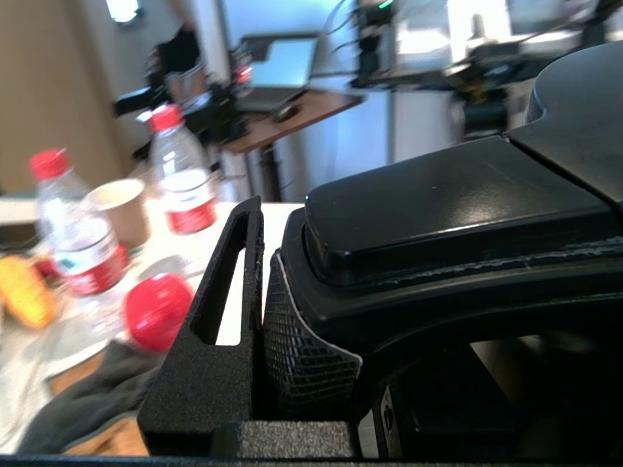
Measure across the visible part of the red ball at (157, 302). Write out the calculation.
True span ≈ 7.7 cm
Opposite edges: (138, 344), (171, 274)
Apparent span = √((171 - 138)² + (344 - 274)²) = 77 px
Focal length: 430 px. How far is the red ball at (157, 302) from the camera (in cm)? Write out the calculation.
Depth = focal length · true span / apparent span = 430 · 7.7 / 77 = 43.0 cm
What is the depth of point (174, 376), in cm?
7.7
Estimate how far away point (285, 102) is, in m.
1.31
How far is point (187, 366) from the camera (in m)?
0.08
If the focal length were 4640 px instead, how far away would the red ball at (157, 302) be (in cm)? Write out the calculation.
Depth = focal length · true span / apparent span = 4640 · 7.7 / 77 = 464.0 cm
